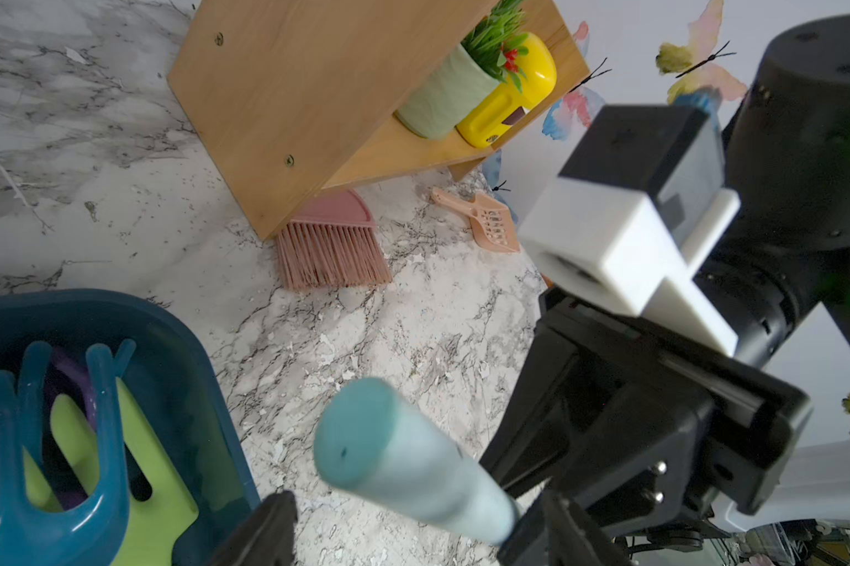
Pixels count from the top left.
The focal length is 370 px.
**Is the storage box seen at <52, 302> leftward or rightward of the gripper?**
Left.

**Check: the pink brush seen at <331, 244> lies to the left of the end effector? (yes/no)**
Yes.

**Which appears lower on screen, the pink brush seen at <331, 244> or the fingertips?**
The fingertips.

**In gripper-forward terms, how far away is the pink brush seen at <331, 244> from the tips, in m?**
0.283 m.

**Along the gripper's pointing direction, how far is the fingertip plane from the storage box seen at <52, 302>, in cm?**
8.5 cm.

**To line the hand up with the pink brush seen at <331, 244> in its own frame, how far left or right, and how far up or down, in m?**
Left 0.081 m and down 0.029 m.

